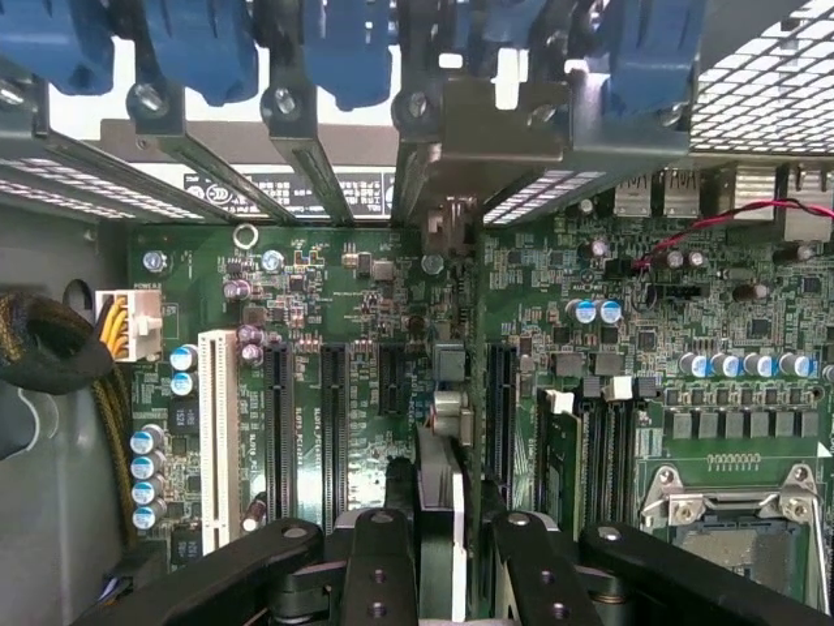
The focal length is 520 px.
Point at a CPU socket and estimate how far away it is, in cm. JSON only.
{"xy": [731, 523], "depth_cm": 20.1}
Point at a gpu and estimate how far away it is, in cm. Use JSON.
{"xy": [438, 491], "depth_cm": 12.6}
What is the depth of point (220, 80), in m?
0.070
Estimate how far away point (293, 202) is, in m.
0.189
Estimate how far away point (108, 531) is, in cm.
18.0
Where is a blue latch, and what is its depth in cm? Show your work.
Position in the image: (351, 44)
Edges: (305, 56), (390, 56)
Span in the image = 390 - 305 = 85 px
Physical span ~ 1.2 cm
Distance = focal length * physical span / span in the image = 520 * 1.2 / 85 = 7.3 cm
